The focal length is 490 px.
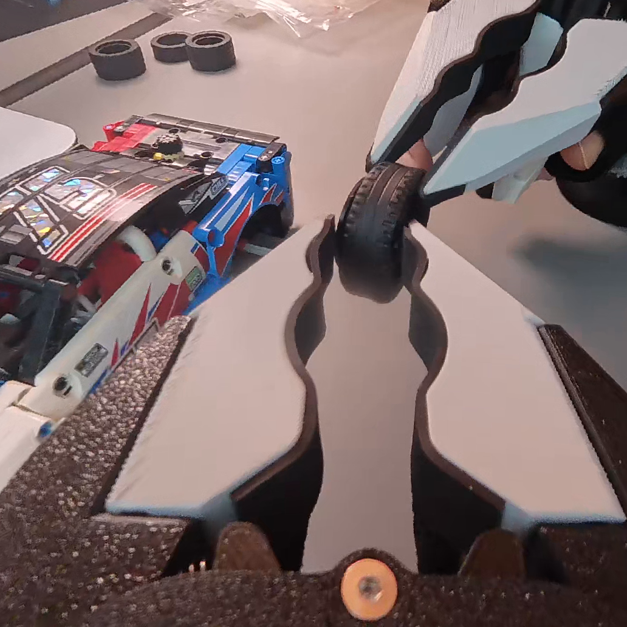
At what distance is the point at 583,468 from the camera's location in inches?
2.61

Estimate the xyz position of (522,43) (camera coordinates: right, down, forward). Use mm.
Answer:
(79, -102, 166)

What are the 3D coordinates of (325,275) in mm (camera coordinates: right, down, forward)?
(4, -11, 124)

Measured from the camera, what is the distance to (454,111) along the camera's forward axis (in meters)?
0.177

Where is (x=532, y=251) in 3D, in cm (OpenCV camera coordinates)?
(13.3, -3.8, 27.5)

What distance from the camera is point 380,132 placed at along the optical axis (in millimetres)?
145

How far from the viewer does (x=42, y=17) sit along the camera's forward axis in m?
0.541

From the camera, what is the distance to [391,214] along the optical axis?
0.426 ft

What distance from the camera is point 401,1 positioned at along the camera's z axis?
1.828ft

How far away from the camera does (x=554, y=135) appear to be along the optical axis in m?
0.138

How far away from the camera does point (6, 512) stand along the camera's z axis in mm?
70

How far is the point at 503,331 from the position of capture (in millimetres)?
90
